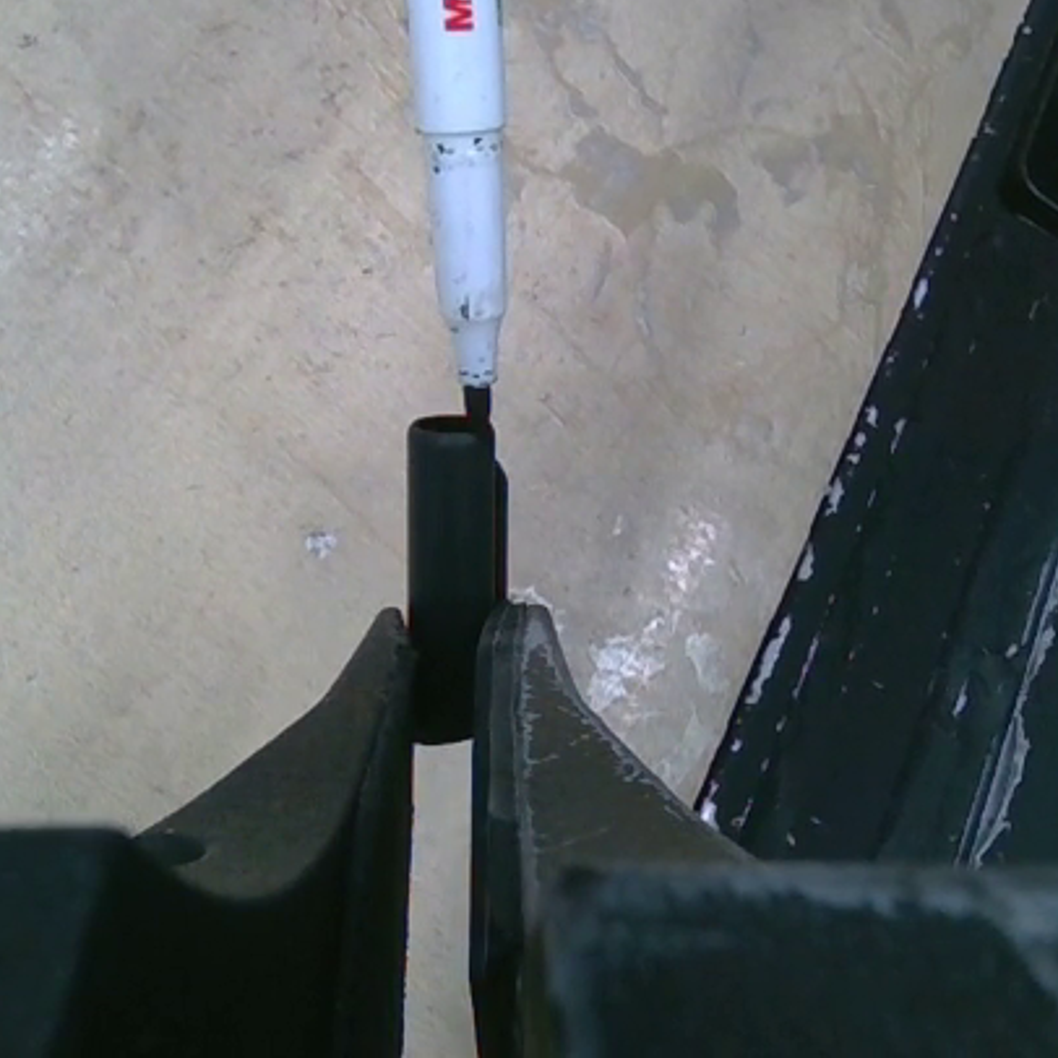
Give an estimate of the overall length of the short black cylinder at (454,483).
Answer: 1.6 inches.
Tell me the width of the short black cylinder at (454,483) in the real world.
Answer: 0.5 inches.
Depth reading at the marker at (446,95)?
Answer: 4.6 inches.
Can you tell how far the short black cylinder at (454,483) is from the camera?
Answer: 5.3 inches.
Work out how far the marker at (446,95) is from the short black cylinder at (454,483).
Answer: 1.8 inches.
